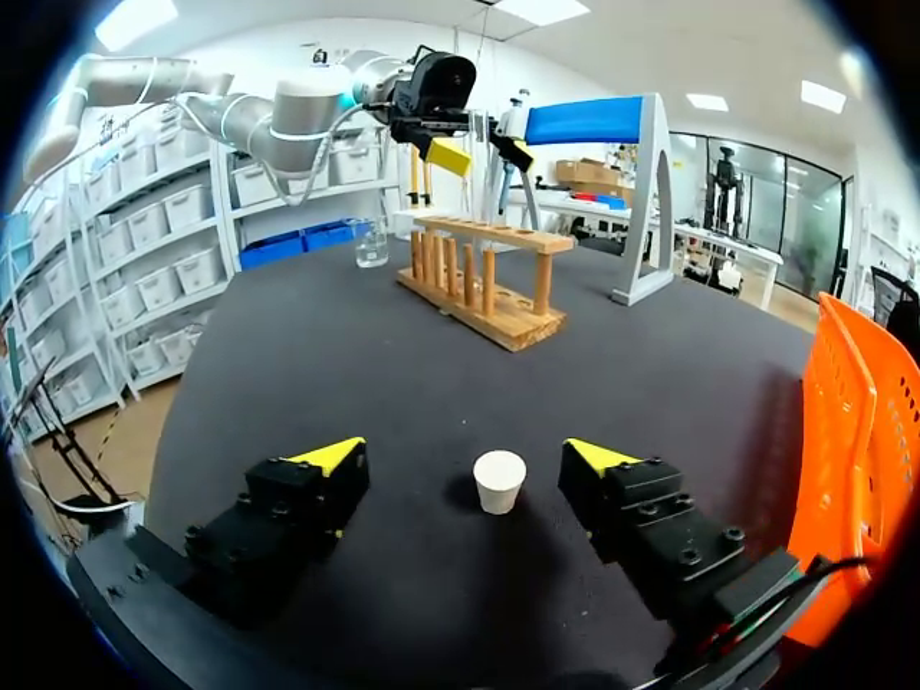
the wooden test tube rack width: 9.7 cm
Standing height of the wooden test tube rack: 8.1 cm
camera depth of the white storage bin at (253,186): 125.5 cm
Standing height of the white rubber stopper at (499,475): 2.5 cm
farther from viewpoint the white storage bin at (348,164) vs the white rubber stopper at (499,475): The white storage bin
